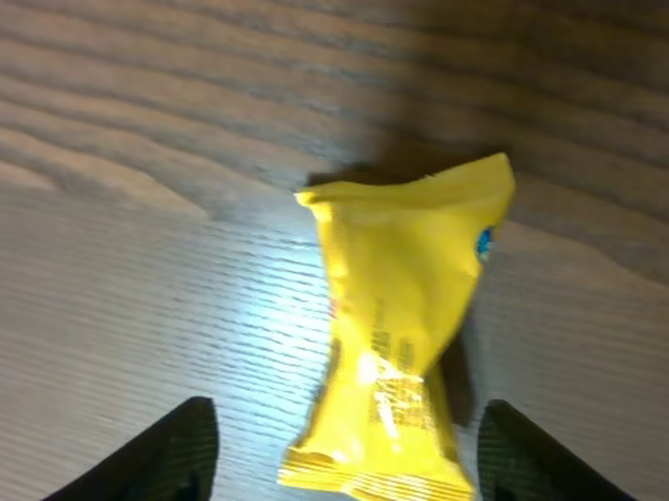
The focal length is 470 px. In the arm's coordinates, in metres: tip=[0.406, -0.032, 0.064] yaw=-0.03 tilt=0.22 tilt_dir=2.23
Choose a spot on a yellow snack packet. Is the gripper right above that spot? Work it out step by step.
Yellow snack packet: at (406, 234)
Going straight down, the gripper lands at: (358, 349)
Gap right in the image ≈ 0.011 m
Gap up in the image ≈ 0.031 m
Image right, in the arm's axes = (cos(yaw), sin(yaw)) = (cos(-0.03), sin(-0.03)) = (1.000, -0.030)
Image up, in the arm's axes = (-sin(yaw), cos(yaw)) = (0.030, 1.000)
Move = gap right * image right + gap up * image up = 0.011 * (1.000, -0.030) + 0.031 * (0.030, 1.000) = (0.012, 0.031) m
New position = tip + move = (0.406, -0.032) + (0.012, 0.031) = (0.418, -0.001) m
Distance to move = sqrt(0.012^2 + 0.031^2) = 0.033 m
Lined up (within 0.02 m)? 0.033 >= 0.02, so no
